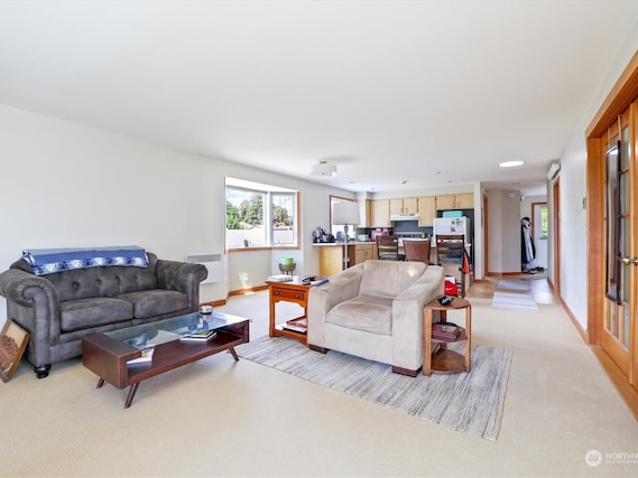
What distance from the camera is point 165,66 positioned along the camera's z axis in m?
2.28

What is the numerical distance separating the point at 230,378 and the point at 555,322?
3.75 metres

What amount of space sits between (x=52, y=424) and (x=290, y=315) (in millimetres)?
2619

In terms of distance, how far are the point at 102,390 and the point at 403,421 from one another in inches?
78.1

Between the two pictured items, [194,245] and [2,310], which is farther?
[194,245]

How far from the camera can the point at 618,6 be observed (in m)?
1.76

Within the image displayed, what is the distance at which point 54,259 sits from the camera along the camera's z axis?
118 inches

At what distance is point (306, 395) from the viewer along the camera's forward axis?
2.17 metres

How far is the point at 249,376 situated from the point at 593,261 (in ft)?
10.4

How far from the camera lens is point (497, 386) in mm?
2299

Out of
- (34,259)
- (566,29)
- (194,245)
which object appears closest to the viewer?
(566,29)

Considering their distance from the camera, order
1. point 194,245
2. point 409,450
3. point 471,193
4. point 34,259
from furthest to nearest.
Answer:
1. point 471,193
2. point 194,245
3. point 34,259
4. point 409,450

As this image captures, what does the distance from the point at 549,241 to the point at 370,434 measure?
24.0ft

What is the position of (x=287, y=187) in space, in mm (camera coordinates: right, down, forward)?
(-616, -1000, 6422)

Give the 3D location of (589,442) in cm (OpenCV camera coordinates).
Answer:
(134, 101, 169)

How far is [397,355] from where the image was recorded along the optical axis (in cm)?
248

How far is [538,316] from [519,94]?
9.33 ft

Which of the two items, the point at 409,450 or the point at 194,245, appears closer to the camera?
the point at 409,450

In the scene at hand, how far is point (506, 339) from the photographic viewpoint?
11.0 ft

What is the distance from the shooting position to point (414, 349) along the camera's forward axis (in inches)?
95.1

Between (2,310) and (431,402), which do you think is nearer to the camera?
(431,402)

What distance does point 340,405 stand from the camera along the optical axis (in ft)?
6.71

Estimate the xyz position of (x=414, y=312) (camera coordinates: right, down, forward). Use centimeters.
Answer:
(68, 53, 240)
